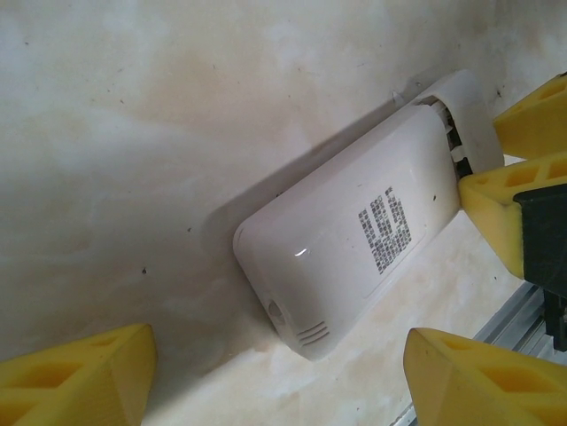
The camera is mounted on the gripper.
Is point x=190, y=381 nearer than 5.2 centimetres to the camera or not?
No.
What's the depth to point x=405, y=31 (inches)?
It's about 6 inches away.
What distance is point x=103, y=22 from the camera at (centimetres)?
Estimated at 8 centimetres.
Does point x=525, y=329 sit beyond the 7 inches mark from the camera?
Yes.
